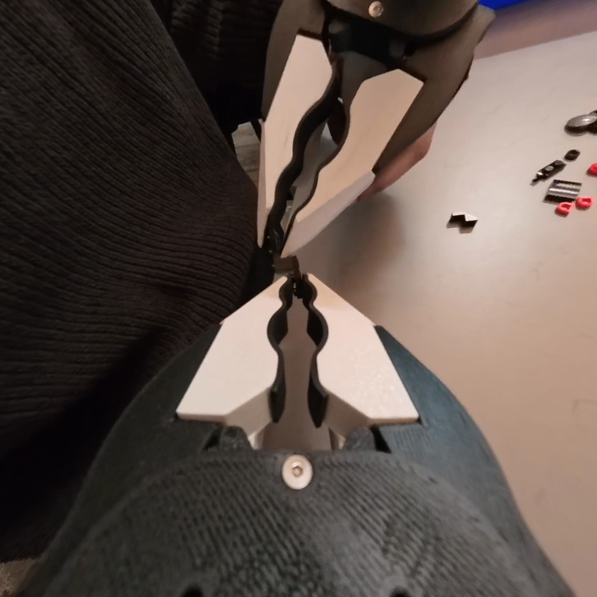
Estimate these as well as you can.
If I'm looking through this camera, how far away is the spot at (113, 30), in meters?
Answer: 0.156m
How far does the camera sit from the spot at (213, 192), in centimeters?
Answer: 21.3cm
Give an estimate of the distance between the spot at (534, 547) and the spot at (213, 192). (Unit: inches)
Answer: 9.6in
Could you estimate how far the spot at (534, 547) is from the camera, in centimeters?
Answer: 4.4cm
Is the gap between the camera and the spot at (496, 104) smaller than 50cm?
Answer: yep
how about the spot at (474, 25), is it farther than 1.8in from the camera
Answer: yep
